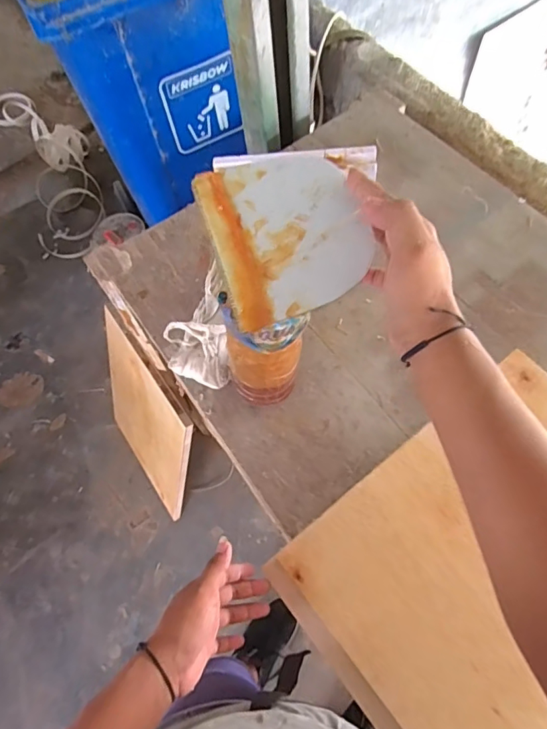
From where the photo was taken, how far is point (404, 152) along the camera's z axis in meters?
0.85

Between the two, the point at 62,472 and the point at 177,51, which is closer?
the point at 177,51

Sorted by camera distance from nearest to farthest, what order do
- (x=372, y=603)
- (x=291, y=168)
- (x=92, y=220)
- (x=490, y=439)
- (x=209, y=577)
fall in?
(x=490, y=439) < (x=291, y=168) < (x=209, y=577) < (x=372, y=603) < (x=92, y=220)

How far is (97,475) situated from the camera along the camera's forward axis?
148.7 cm

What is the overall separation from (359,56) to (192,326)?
3.458ft

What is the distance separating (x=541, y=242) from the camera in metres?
0.74

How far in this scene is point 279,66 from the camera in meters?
0.87

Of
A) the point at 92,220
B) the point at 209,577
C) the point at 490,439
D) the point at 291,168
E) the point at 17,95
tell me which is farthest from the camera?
the point at 17,95

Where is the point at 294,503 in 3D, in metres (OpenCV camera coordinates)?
(0.026, 0.171, 0.604)

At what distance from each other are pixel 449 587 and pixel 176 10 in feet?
3.74

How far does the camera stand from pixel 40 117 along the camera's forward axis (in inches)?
89.29

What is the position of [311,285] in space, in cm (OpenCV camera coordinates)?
(2.8, -5.9, 36.4)

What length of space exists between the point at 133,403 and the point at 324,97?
40.37 inches

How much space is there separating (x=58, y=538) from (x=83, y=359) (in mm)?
589

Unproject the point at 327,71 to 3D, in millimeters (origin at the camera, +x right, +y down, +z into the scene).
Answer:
(153, -829, 1386)

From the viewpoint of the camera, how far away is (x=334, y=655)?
0.50 meters

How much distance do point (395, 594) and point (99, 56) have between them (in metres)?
1.13

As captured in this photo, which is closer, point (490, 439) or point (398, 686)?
point (490, 439)

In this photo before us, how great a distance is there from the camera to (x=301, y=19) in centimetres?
76.1

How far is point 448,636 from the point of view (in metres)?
0.49

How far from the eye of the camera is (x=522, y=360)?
599mm

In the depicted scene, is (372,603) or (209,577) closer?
(209,577)

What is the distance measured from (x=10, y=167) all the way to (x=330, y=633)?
93.30 inches
